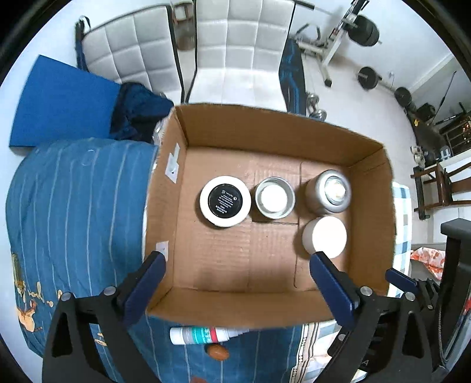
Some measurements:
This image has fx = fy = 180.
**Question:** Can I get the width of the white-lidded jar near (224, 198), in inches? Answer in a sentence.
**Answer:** The white-lidded jar near (224, 198) is roughly 2.8 in across.

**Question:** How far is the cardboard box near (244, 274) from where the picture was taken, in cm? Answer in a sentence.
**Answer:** The distance from the camera to the cardboard box near (244, 274) is 26.1 cm.

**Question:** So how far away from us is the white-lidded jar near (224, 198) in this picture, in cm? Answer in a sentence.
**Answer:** The white-lidded jar near (224, 198) appears at a camera distance of 24.9 cm.

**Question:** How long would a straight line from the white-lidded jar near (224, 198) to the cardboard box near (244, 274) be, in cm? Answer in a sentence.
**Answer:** The actual distance between the white-lidded jar near (224, 198) and the cardboard box near (244, 274) is close to 12.1 cm.

